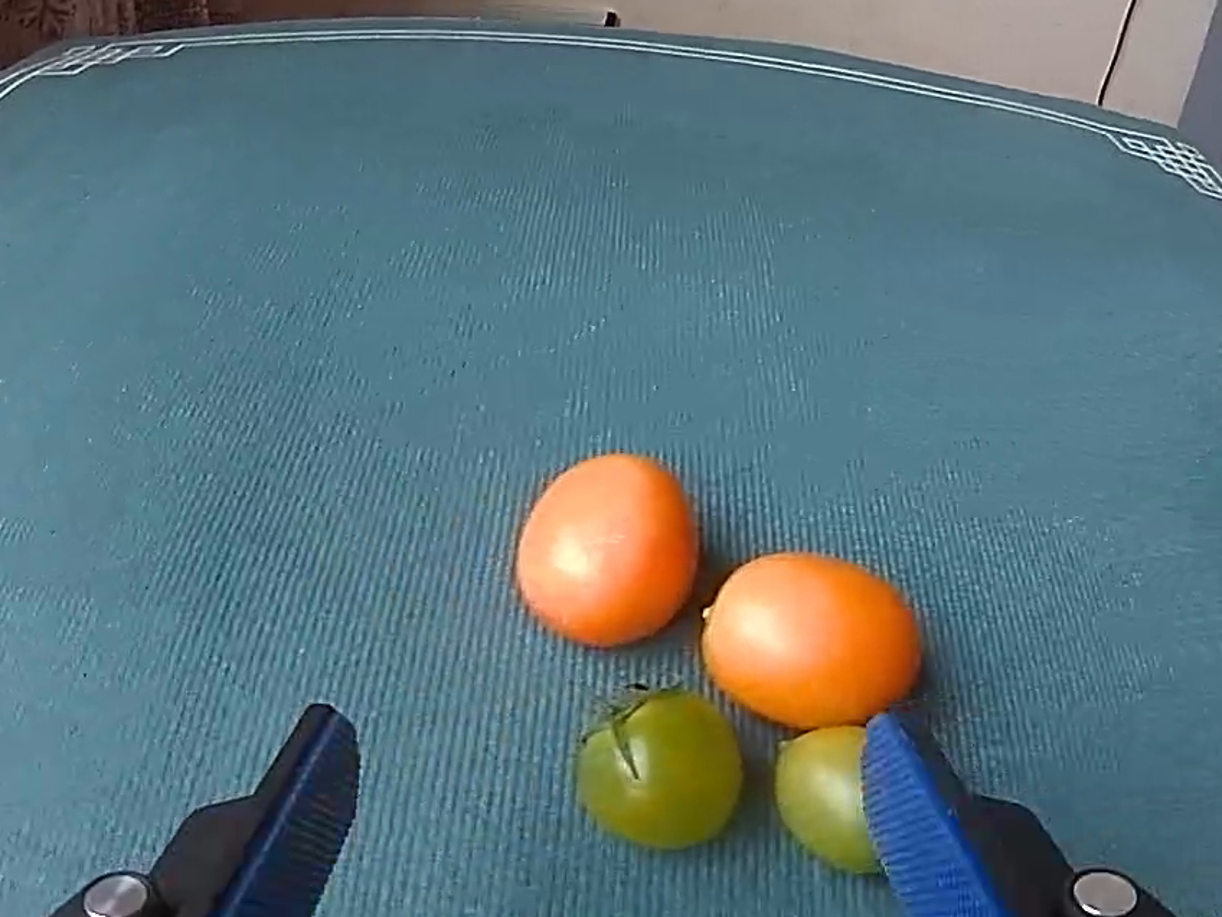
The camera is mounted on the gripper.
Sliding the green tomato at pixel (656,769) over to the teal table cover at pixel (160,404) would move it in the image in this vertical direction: up.
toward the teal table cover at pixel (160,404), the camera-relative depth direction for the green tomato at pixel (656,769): farther
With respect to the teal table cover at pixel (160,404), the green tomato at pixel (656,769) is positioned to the right in the frame.
